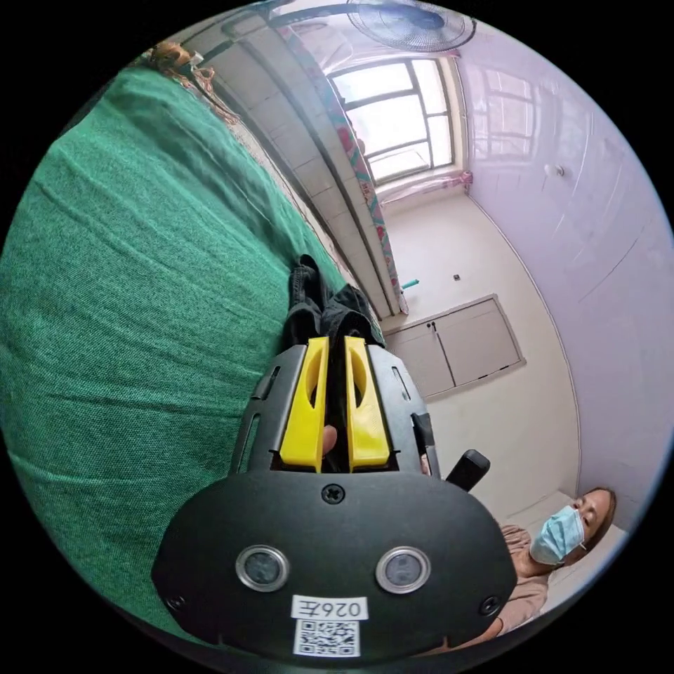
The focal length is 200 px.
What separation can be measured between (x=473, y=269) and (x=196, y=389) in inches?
137.09

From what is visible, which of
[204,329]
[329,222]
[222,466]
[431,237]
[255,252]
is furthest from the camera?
[431,237]

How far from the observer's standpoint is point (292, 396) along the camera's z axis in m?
0.083

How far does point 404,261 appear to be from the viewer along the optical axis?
9.926 feet

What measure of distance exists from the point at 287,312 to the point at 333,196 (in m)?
1.242

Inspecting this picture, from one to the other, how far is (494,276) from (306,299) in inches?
132.25

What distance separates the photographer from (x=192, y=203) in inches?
5.27

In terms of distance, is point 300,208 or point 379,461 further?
point 300,208

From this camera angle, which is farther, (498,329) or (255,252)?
(498,329)

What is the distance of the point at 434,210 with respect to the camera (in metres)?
2.973

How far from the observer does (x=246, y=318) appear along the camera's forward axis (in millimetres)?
175

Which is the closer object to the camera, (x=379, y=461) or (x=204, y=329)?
(x=379, y=461)

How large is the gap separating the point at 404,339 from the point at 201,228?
2862mm

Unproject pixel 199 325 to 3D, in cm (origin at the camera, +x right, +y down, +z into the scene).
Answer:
(-10.3, -1.3, 12.4)

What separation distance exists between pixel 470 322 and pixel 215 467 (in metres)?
3.067

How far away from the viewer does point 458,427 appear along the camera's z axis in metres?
2.209

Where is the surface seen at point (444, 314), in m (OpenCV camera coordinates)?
(1.518, -0.427, 2.619)

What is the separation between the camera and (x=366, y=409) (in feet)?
0.257

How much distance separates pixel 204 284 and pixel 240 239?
0.102m

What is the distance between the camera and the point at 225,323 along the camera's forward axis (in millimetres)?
148

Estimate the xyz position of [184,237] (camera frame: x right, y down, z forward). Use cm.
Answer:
(-13.1, -9.0, 12.2)

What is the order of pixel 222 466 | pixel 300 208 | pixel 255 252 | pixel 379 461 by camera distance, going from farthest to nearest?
1. pixel 300 208
2. pixel 255 252
3. pixel 222 466
4. pixel 379 461

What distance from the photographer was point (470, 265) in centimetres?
258.5
